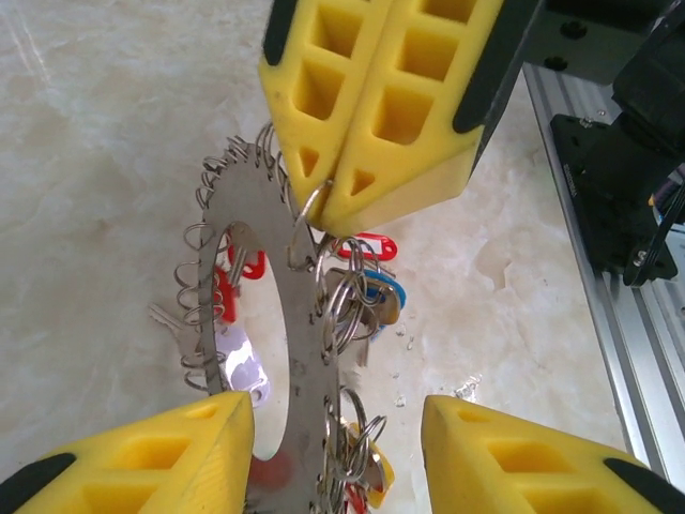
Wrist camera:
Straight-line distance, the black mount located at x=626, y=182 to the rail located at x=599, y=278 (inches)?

3.6 in

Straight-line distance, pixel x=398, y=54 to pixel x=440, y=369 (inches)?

8.7 in

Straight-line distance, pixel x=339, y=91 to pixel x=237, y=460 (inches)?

3.0 in

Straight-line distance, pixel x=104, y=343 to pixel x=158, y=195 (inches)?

4.7 in

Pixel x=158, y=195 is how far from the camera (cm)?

31.4 cm

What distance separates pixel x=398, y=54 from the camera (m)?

0.082 m

